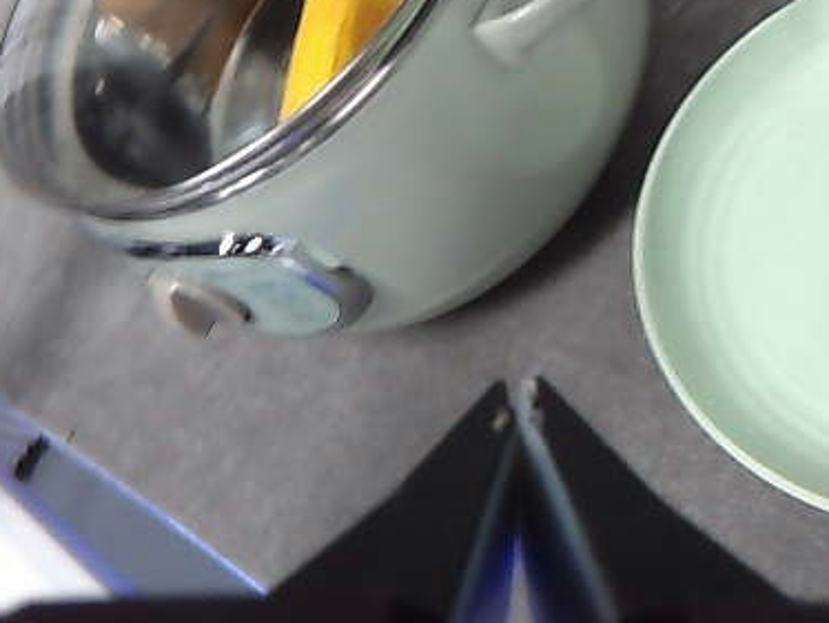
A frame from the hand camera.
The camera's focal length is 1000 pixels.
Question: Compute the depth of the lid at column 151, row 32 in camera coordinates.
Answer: It's 457mm away.

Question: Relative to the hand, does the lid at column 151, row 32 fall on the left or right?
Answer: Left, judging by the image.

